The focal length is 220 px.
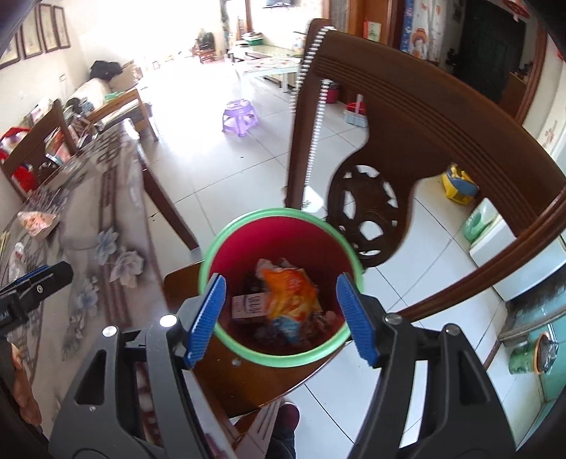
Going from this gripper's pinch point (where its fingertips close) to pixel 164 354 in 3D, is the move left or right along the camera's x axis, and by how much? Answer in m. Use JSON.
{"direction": "left", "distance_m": 0.039}

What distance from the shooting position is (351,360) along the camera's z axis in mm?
751

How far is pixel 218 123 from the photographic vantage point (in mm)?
1797

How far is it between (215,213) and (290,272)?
93.1 cm

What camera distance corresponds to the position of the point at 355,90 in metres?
0.243

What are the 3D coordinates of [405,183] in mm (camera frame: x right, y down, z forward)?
(153, -48, 235)

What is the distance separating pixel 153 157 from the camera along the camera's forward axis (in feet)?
5.169

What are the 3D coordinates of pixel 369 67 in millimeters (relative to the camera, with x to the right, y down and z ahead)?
(111, -194, 207)

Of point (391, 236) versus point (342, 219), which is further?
point (342, 219)

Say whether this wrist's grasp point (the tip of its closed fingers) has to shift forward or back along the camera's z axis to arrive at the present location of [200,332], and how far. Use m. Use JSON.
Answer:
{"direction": "back", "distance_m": 0.054}

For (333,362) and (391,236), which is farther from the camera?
(333,362)

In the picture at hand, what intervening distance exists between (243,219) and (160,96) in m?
3.331

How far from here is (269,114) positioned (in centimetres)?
184.0

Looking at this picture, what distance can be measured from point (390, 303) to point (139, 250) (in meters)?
1.012

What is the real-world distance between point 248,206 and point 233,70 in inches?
114.27

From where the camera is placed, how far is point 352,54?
215mm

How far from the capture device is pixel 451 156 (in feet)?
0.537

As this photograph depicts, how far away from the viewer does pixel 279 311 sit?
364 millimetres

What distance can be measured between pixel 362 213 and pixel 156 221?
124.8 centimetres

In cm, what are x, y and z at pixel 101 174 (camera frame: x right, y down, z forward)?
(-39.7, -10.4, 35.0)

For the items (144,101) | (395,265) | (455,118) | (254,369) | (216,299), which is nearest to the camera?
(216,299)

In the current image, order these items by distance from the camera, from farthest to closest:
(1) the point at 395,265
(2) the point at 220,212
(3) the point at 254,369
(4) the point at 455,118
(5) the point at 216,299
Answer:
(2) the point at 220,212
(1) the point at 395,265
(3) the point at 254,369
(4) the point at 455,118
(5) the point at 216,299

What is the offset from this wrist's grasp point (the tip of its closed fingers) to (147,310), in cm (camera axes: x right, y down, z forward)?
(-15.9, 6.8, 7.7)

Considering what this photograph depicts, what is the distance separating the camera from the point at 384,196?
275 millimetres

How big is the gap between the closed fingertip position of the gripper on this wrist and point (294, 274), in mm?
255

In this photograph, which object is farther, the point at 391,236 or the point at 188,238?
the point at 188,238

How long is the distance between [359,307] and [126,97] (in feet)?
7.096
